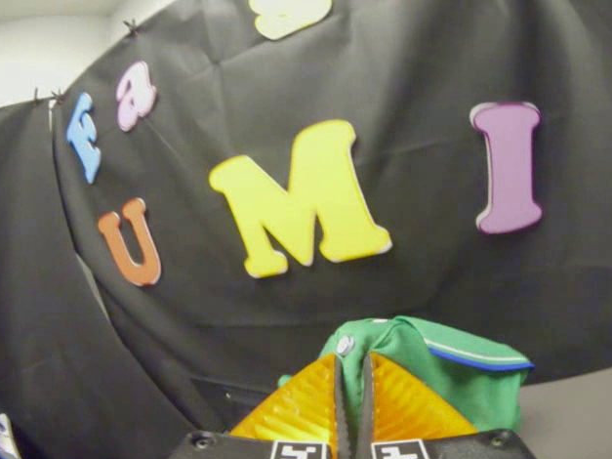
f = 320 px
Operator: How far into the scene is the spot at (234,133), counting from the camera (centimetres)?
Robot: 68
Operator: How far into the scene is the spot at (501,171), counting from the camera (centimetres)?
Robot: 50
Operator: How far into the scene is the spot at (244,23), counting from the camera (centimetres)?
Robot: 61
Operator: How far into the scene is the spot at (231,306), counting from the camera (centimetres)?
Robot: 83
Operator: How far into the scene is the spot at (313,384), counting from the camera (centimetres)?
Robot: 11
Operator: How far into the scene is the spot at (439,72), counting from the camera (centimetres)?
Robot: 49
